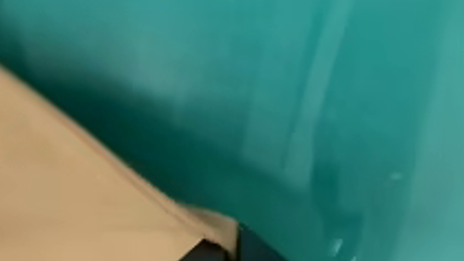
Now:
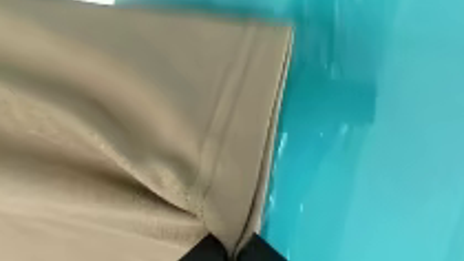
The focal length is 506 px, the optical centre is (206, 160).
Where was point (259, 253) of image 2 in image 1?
on the gripper
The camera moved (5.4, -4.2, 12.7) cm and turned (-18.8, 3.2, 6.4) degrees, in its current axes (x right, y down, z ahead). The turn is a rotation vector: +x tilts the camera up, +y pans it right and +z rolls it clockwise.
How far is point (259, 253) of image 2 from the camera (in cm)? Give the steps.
In image 1: it moves with the camera, so can't triangulate
Estimated depth ≈ 13.9 cm
